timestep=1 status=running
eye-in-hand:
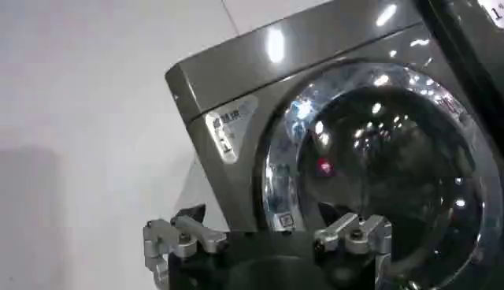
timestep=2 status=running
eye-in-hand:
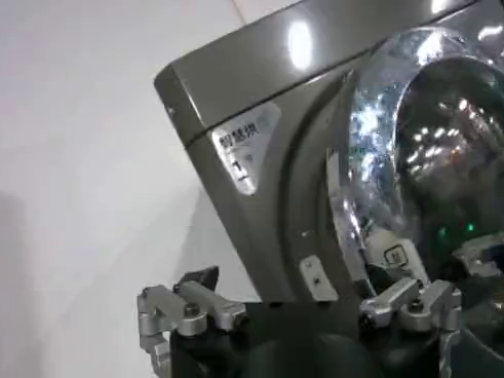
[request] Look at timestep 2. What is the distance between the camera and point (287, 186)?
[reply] 22.1 inches
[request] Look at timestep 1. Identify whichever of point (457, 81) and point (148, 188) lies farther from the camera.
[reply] Point (148, 188)
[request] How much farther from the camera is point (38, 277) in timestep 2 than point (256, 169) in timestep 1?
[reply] 27.5 inches
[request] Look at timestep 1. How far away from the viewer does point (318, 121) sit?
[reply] 23.7 inches
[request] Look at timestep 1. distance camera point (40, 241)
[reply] 45.8 inches
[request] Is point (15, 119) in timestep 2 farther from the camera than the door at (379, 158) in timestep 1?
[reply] Yes
